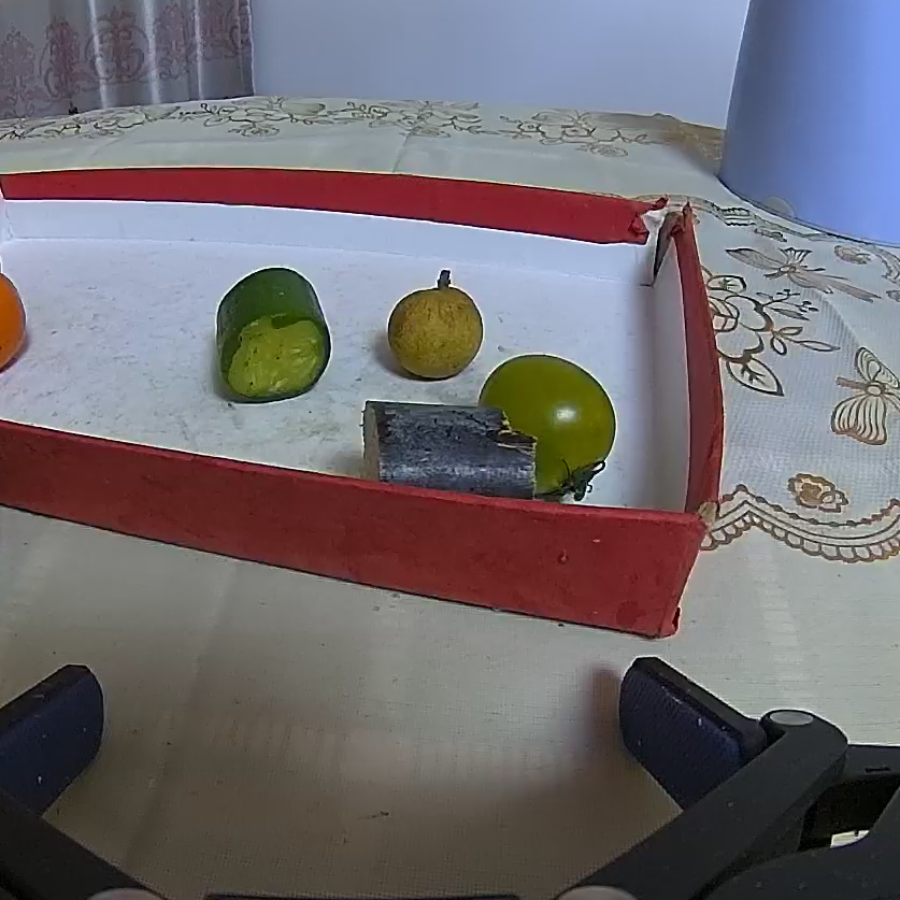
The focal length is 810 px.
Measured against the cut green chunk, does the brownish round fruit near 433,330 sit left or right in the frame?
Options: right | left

right

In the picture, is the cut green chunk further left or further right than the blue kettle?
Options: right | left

left

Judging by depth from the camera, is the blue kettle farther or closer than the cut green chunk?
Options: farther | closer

farther

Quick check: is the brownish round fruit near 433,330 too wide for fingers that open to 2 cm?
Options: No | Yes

Yes

